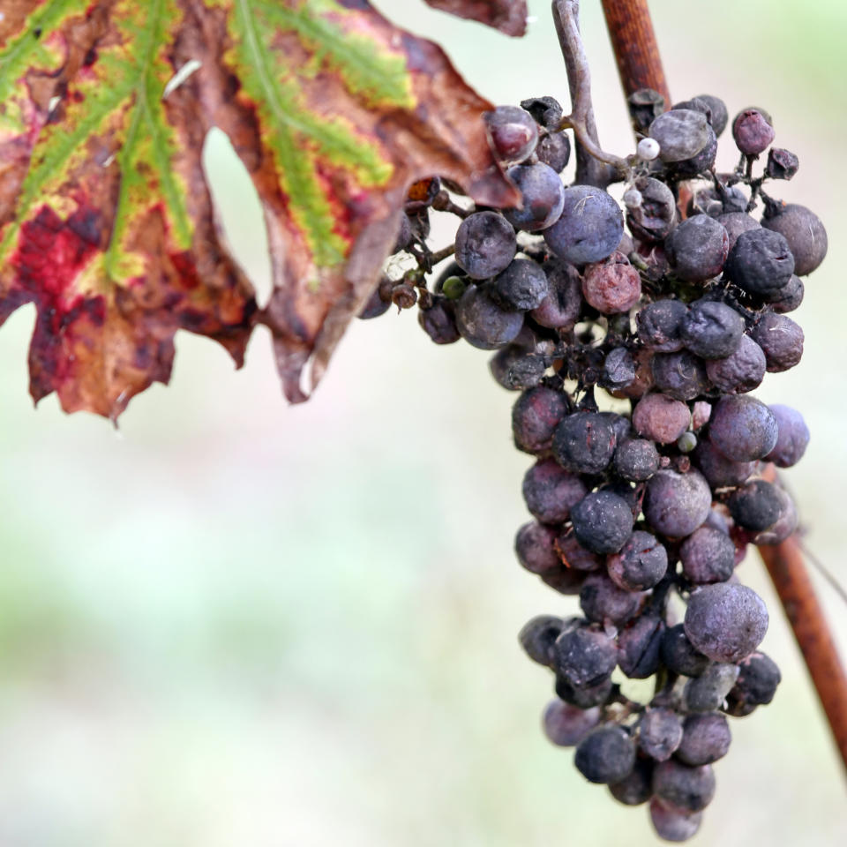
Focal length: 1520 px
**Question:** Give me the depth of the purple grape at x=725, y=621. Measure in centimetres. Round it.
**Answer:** 27 cm, roughly.

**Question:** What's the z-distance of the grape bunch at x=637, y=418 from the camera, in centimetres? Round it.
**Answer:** About 27 cm.

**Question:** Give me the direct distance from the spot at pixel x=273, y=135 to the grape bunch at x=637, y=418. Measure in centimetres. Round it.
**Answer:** 8 cm or so.

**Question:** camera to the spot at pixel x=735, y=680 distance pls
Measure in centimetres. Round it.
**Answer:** Roughly 29 cm from the viewpoint.

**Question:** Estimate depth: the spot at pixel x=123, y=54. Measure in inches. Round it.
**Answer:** It's roughly 10 in from the lens.

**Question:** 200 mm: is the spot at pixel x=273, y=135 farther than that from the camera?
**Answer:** Yep.

